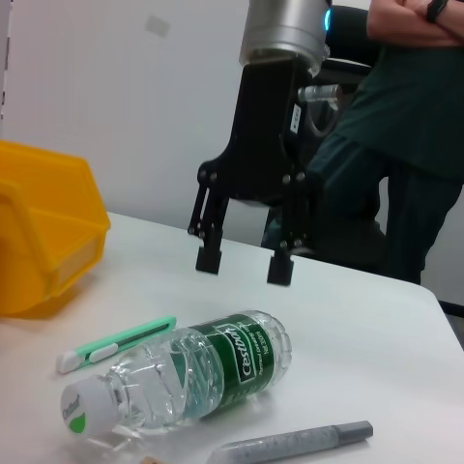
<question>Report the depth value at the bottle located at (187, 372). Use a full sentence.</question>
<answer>From the lens, the bottle located at (187, 372) is about 372 mm away.</answer>
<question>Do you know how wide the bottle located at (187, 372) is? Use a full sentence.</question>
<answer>The bottle located at (187, 372) has a width of 56 mm.</answer>
